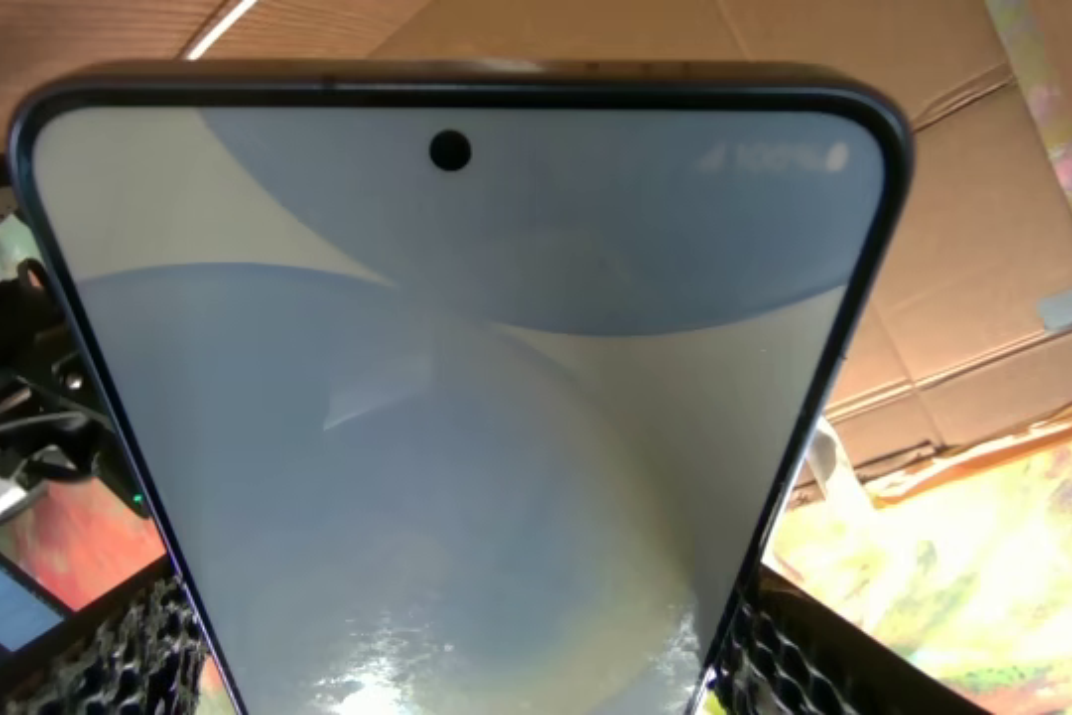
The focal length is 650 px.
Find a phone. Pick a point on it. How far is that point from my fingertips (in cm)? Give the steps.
Where the fingertips would meet: at (467, 587), depth ~ 9.5 cm
Phone: at (461, 290), depth ~ 6.2 cm
Forward = object depth - fingertip depth = 6.2 - 9.5 = -3.3 cm
Right of the fingertips ~ 0.0 cm
Down from the fingertips ~ -4.0 cm
Distance = sqrt(forward**2 + right**2 + down**2) = sqrt((-3.3)**2 + 0.0**2 + (-4.0)**2) = 5.2 cm
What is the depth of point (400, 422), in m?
0.070
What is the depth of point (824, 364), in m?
0.065
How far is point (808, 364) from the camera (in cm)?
6.5
